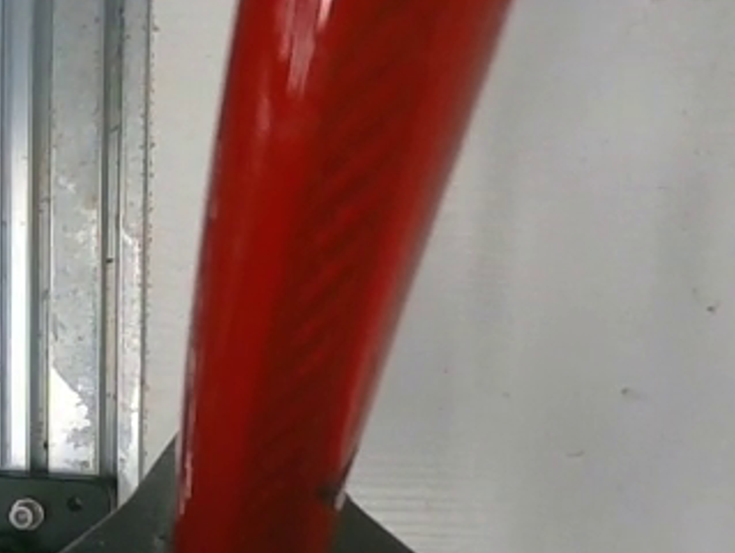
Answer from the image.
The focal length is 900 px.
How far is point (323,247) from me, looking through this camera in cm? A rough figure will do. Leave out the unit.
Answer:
5
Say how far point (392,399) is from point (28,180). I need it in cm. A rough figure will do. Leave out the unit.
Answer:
17
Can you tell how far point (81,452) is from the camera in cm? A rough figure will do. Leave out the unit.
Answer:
35
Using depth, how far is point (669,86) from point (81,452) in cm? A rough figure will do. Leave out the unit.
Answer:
27
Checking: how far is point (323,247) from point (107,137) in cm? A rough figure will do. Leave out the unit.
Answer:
32
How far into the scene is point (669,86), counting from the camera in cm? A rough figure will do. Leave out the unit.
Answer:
35
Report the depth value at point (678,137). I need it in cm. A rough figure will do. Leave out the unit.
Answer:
35
